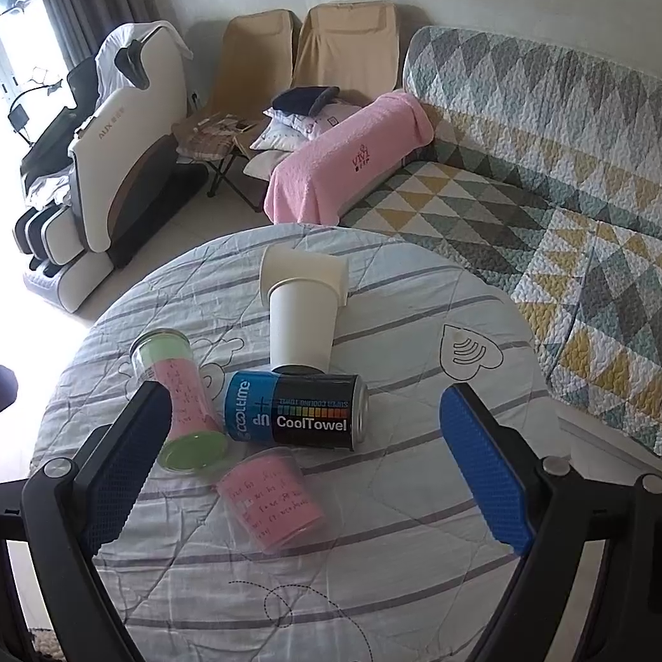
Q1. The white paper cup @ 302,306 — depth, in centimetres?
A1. 36.1 centimetres.

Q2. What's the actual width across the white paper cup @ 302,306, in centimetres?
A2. 6.0 centimetres.

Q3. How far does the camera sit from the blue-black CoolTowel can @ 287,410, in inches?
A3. 11.6 inches.

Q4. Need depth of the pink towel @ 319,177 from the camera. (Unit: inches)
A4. 37.7 inches.

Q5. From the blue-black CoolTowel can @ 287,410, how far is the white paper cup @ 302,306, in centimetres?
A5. 10.3 centimetres.

